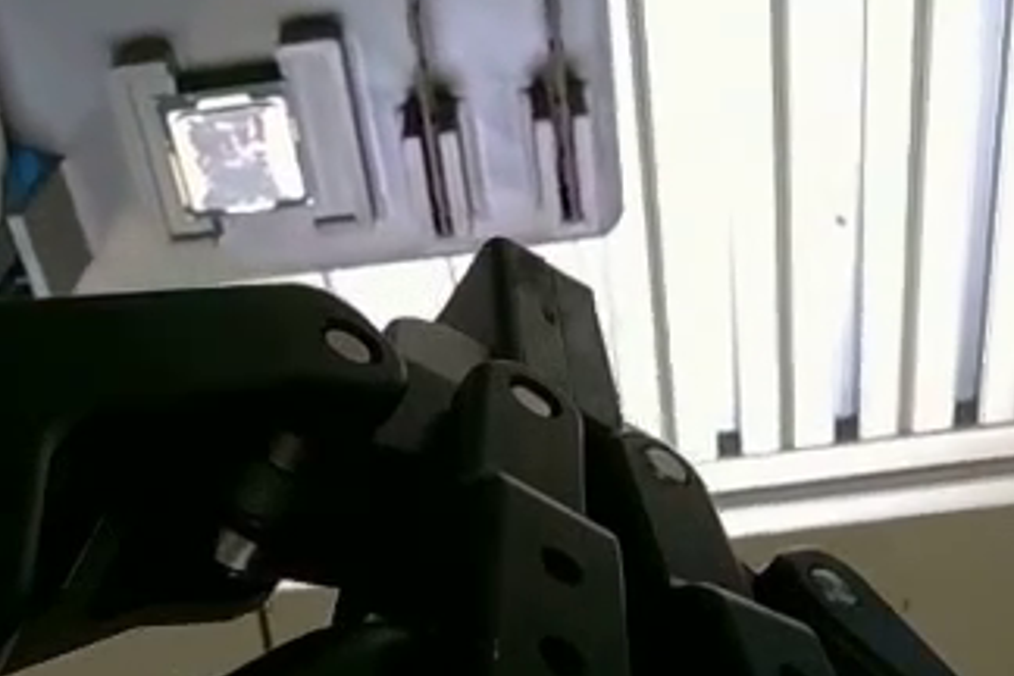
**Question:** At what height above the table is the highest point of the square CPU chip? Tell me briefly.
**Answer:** Its top is 1.9 centimeters up.

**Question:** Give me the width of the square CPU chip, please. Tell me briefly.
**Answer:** I'd estimate 3.4 centimeters.

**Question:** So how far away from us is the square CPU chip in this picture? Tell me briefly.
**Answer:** Somewhere near 34.3 centimeters.

